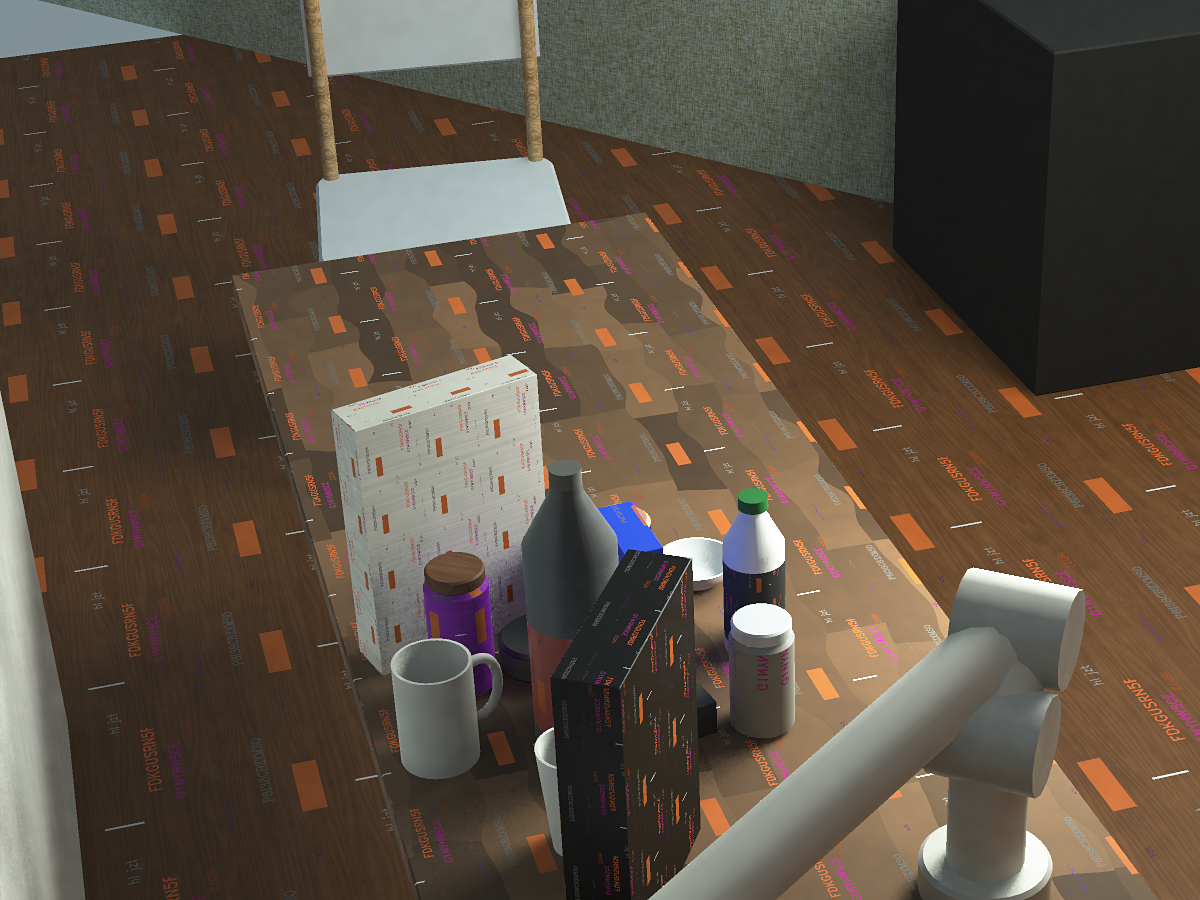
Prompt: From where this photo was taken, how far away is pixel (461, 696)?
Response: 2.07 metres

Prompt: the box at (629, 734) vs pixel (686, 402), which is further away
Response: Pixel (686, 402)

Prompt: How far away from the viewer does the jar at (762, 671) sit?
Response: 2.09 metres

